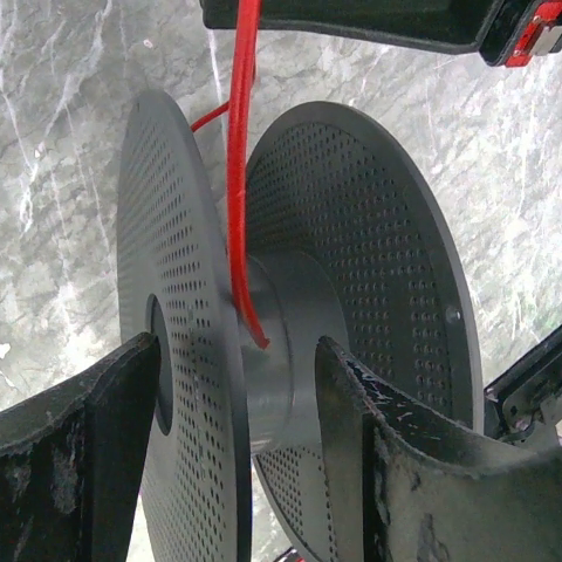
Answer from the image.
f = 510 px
**Estimate how far from the lens the black perforated plastic spool located at 207,480 is. I need it in centimetres. Answer in a sentence.**
The black perforated plastic spool located at 207,480 sits about 13.1 centimeters away.

**How far to the side of the end effector does the black perforated plastic spool located at 207,480 lie, in centimetres? Tell me briefly.**
Something like 0.6 centimeters left.

